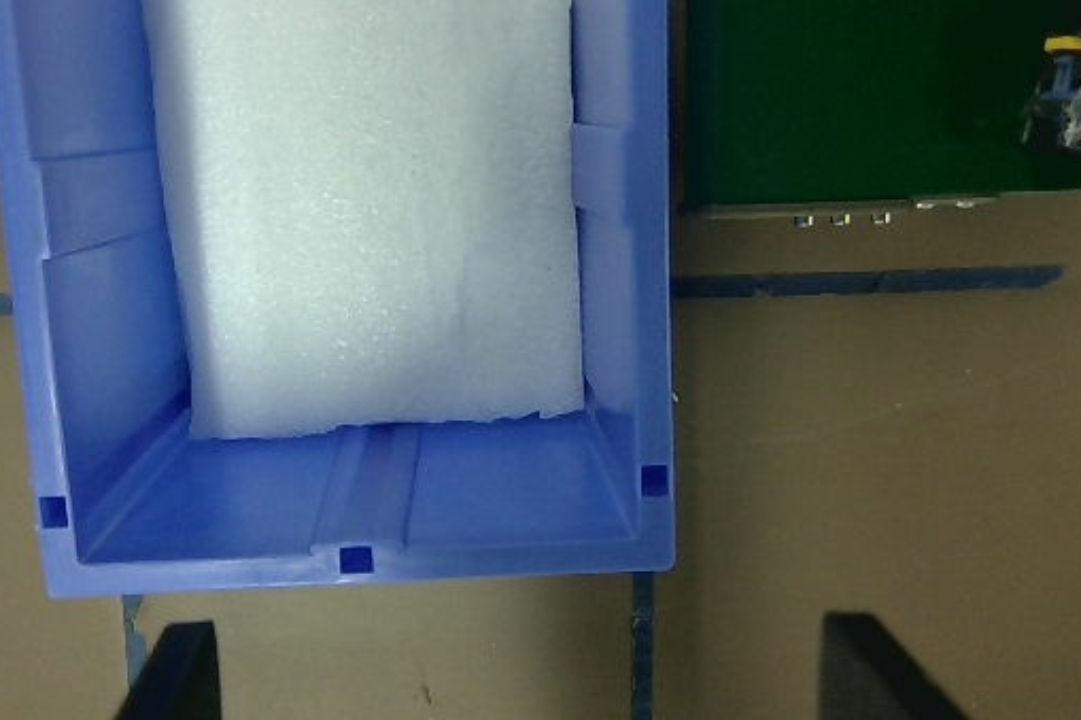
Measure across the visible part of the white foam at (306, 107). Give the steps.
Actual span ≈ 16.5 cm
Edges: (158, 118), (567, 89)
Span in pixels = √((567 - 158)² + (118 - 89)²) = 410 px
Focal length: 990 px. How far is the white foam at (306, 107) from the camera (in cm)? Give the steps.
Depth = focal length × actual span / span in pixels = 990 × 16.5 / 410 = 39.8 cm
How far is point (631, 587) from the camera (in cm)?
46.9
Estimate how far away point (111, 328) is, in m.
0.36
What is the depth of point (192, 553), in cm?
33.3
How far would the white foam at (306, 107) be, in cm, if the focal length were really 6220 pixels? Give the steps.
Depth = focal length × actual span / span in pixels = 6220 × 16.5 / 410 = 250.3 cm
